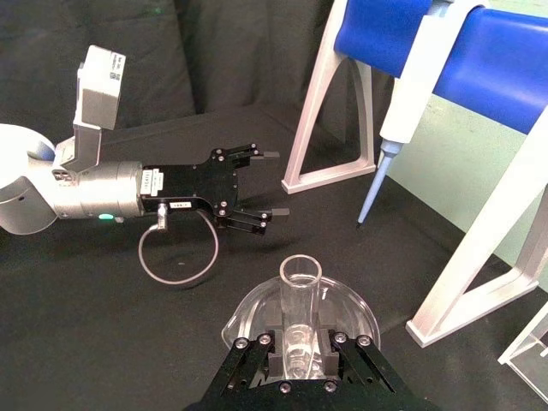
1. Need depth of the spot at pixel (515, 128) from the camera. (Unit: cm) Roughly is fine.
24 cm.
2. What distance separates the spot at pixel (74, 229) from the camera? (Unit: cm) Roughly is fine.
46 cm.
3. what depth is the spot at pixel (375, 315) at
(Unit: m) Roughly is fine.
0.36 m.
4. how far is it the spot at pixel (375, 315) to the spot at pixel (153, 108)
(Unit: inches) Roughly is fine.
23 in.
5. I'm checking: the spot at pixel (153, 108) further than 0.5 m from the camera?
Yep.
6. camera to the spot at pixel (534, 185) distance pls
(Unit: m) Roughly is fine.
0.23 m.
